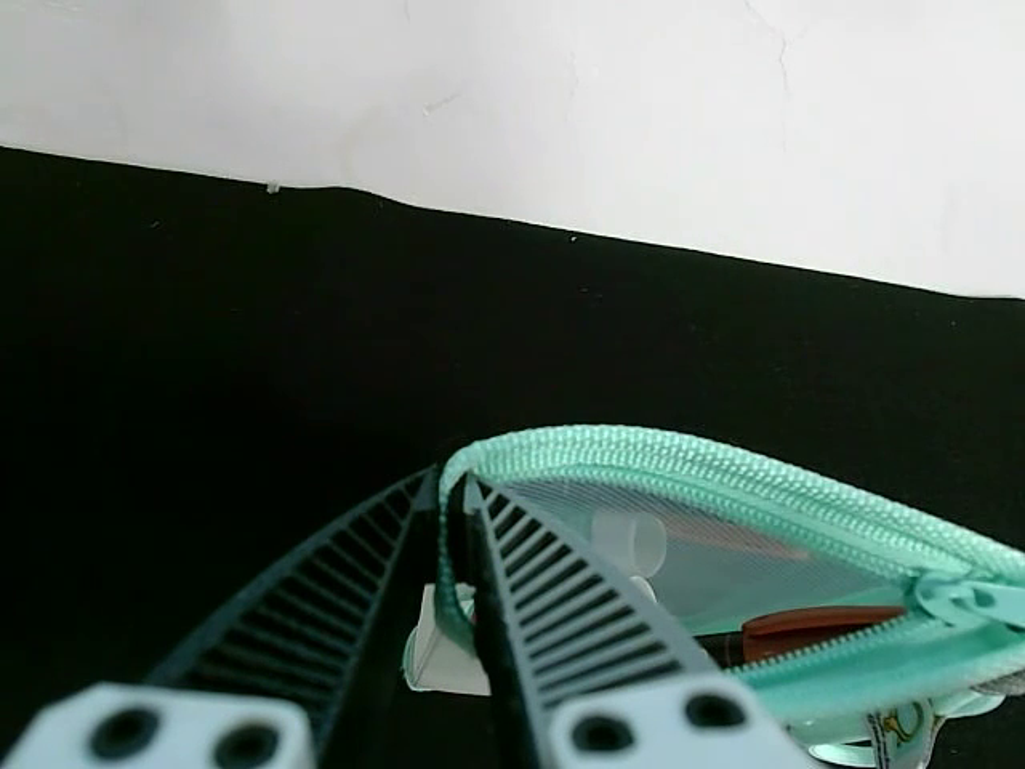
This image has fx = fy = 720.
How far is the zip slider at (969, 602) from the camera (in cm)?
15.0
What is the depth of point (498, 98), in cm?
27.4
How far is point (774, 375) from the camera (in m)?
0.272
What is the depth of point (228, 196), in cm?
24.9
